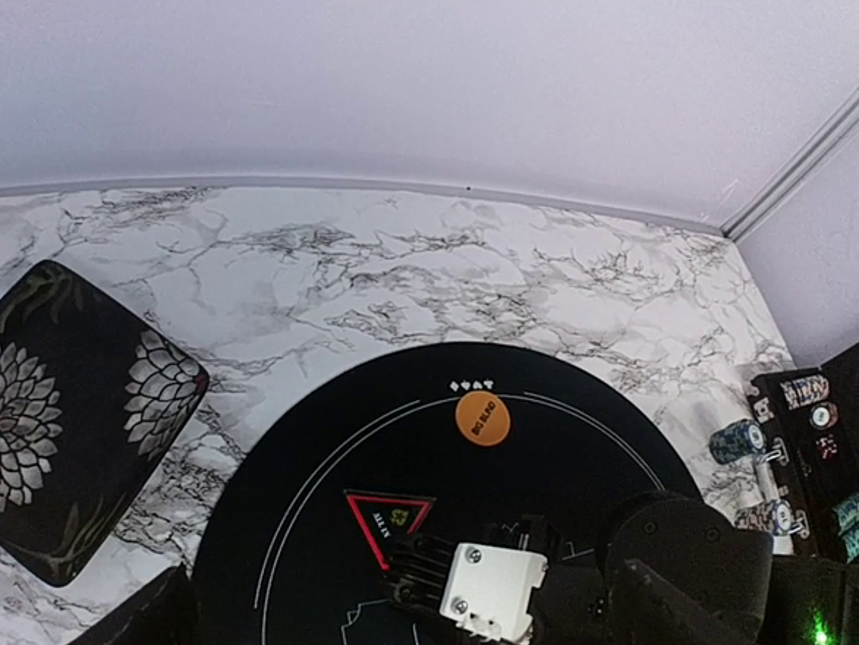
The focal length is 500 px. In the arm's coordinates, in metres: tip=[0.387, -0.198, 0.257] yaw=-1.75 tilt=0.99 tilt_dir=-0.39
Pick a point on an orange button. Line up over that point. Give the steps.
Orange button: pixel (483, 419)
Going straight down, the gripper lands at: (297, 599)
Error right in the image ≈ 0.144 m
Error up in the image ≈ 0.144 m
Image right, in the arm's axes = (cos(yaw), sin(yaw)) = (cos(-1.75), sin(-1.75)) = (-0.178, -0.984)
Image up, in the arm's axes = (-sin(yaw), cos(yaw)) = (0.984, -0.178)
Move = error right * image right + error up * image up = 0.144 * (-0.178, -0.984) + 0.144 * (0.984, -0.178) = (0.116, -0.167) m
New position = tip + move = (0.387, -0.198) + (0.116, -0.167) = (0.503, -0.365) m
Length of the move = sqrt(0.116^2 + (-0.167)^2) = 0.203 m
Lined up already (within 0.02 m)? 0.203 >= 0.02, so no
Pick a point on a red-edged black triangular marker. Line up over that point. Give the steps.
Red-edged black triangular marker: pixel (387, 516)
Going straight down, the gripper lands at: (297, 599)
Error right in the image ≈ 0.063 m
Error up in the image ≈ 0.062 m
Image right, in the arm's axes = (cos(yaw), sin(yaw)) = (cos(-1.75), sin(-1.75)) = (-0.178, -0.984)
Image up, in the arm's axes = (-sin(yaw), cos(yaw)) = (0.984, -0.178)
Move = error right * image right + error up * image up = 0.063 * (-0.178, -0.984) + 0.062 * (0.984, -0.178) = (0.050, -0.073) m
New position = tip + move = (0.387, -0.198) + (0.050, -0.073) = (0.437, -0.271) m
Length of the move = sqrt(0.050^2 + (-0.073)^2) = 0.088 m
Lined up already (within 0.02 m)? 0.088 >= 0.02, so no
